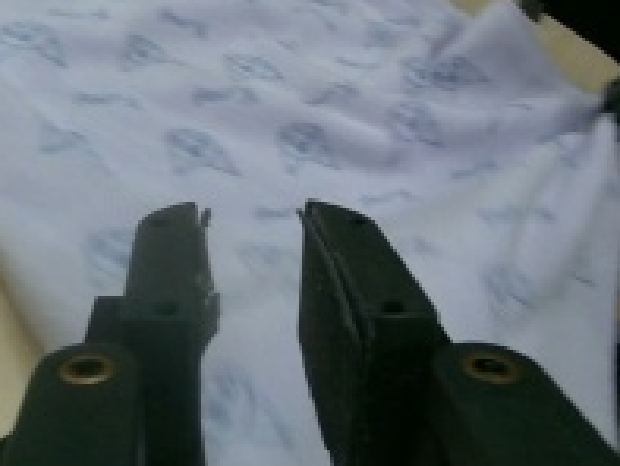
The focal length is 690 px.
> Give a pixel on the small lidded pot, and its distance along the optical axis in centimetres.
Not found.
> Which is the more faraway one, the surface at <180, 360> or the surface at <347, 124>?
The surface at <347, 124>.
